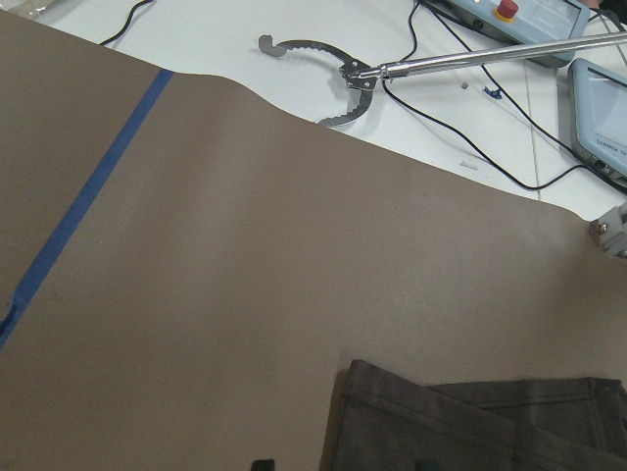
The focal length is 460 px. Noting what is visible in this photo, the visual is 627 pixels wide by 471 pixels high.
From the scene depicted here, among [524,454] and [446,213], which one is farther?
[446,213]

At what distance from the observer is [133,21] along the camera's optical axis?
527 mm

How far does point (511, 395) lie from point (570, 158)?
1.454 ft

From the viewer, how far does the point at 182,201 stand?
291 millimetres

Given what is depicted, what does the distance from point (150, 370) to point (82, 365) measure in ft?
0.106

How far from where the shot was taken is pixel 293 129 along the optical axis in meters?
0.351

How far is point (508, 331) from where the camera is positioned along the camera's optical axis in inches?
12.04

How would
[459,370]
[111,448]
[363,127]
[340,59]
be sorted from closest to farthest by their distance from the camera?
[111,448] < [459,370] < [363,127] < [340,59]

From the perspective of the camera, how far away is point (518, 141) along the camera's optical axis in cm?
59.7

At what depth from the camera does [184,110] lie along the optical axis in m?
0.332

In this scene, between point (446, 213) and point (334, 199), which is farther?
point (446, 213)

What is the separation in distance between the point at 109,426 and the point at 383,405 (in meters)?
0.141

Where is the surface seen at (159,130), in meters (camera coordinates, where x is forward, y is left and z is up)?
(0.316, 0.107, 0.075)

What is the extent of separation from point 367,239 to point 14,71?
0.268 meters

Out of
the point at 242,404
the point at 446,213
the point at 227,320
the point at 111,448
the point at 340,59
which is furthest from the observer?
the point at 340,59

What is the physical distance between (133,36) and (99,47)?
0.197 m

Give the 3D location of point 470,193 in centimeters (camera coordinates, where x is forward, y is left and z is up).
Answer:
(36.6, -12.6, 3.6)

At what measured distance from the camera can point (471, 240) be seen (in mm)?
340

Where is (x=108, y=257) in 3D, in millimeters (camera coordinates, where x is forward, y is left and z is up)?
(259, 117, -11)

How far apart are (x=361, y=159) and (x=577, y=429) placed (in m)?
0.231

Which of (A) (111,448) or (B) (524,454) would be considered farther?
(B) (524,454)

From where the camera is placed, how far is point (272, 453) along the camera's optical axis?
0.229m

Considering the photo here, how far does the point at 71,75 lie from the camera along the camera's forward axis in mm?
321
